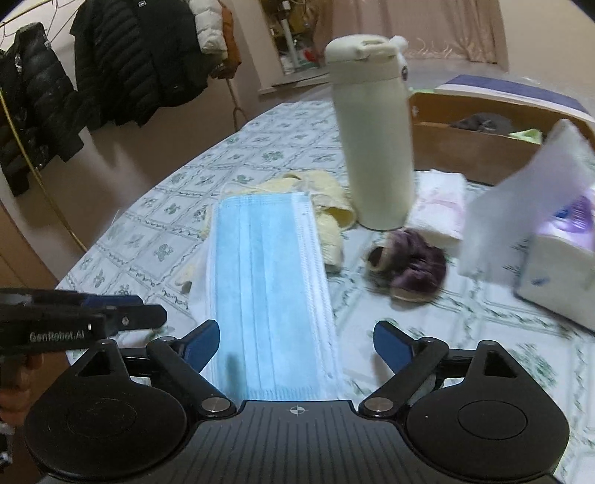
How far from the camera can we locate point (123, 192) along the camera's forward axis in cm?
124.0

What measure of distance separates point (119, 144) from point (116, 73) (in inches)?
19.26

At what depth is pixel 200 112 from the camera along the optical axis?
1382 mm

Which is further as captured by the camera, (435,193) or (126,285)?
(126,285)

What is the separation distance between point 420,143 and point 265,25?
1854 mm

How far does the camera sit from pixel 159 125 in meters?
1.244

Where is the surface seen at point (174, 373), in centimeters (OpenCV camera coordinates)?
(-3.4, 3.2, 6.8)

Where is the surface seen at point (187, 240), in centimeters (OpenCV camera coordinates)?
(-14.3, -2.3, 34.7)

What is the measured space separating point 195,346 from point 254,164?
423 mm

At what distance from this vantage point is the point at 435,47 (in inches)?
53.38

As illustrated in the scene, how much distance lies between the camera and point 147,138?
1228mm

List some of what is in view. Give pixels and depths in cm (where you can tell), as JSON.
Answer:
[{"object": "mask", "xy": [268, 283]}, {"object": "cream bottle", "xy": [376, 130], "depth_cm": 20.5}]

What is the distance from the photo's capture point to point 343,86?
0.627ft

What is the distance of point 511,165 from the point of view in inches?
9.00

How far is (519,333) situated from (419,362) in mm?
141

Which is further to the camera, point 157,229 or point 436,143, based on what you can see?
point 157,229

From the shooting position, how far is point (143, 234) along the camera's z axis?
404 mm
